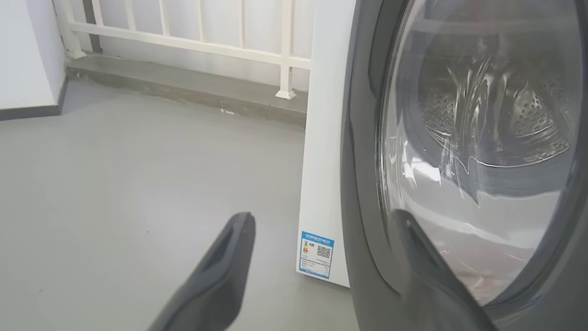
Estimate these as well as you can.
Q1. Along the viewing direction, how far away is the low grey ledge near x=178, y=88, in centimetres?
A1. That's 142.4 centimetres.

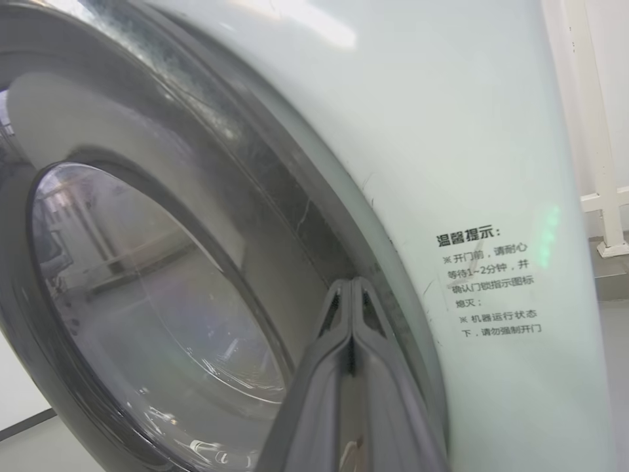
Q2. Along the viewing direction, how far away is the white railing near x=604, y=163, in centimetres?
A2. That's 66.6 centimetres.

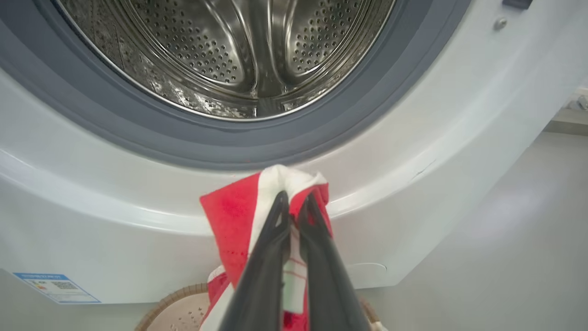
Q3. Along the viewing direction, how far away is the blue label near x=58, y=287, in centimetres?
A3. That's 28.5 centimetres.

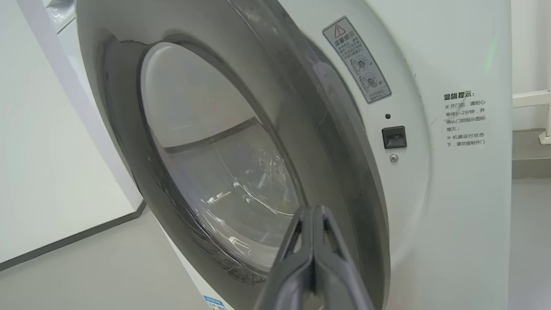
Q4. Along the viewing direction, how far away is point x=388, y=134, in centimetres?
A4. That's 27.0 centimetres.

